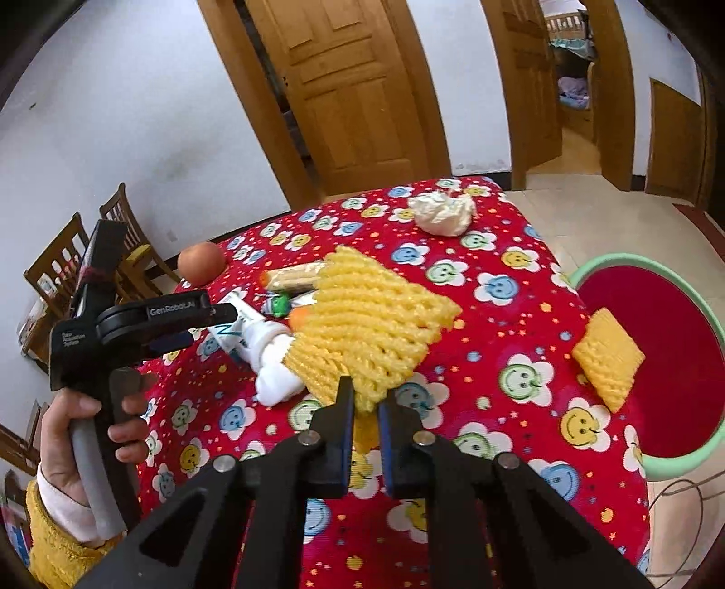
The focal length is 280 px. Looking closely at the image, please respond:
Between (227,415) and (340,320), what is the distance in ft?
0.487

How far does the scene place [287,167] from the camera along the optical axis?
56.73 inches

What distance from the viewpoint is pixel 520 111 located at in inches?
38.70

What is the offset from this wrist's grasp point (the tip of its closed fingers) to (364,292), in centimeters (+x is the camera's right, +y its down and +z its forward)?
(-0.1, -4.7, 0.5)

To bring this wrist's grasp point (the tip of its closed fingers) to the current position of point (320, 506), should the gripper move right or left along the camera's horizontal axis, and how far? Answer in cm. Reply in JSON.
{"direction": "left", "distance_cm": 2.7}

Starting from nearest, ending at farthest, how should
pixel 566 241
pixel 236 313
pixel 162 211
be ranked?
pixel 236 313 → pixel 566 241 → pixel 162 211

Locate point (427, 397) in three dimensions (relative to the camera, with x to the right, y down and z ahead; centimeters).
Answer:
(4.2, 5.3, 17.1)

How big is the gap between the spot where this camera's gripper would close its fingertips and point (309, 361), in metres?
0.035

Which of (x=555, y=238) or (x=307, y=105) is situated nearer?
(x=555, y=238)

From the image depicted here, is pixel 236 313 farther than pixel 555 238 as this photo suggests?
No

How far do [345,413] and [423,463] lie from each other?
0.033 meters

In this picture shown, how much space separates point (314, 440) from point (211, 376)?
216mm

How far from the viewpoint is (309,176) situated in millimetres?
1809

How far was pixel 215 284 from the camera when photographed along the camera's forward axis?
36.4cm

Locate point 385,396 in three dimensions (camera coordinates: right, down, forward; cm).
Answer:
(0.9, 3.1, 10.5)

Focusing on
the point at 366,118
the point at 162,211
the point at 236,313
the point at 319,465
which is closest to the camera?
the point at 319,465

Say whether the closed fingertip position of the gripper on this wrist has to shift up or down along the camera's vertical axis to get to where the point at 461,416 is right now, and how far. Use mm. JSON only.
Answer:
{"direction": "down", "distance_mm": 26}

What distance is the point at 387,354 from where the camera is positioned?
117 mm

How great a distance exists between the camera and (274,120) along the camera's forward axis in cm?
125.5

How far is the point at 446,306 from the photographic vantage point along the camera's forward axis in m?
0.117

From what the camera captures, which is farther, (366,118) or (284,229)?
(366,118)

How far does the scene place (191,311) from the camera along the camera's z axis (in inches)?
6.46

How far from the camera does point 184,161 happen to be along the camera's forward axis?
132.9 centimetres

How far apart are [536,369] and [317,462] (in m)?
0.154

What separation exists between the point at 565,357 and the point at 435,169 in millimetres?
1462

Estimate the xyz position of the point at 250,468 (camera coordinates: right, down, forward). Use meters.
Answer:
(-0.032, 0.044, 0.067)

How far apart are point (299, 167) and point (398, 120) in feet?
2.222
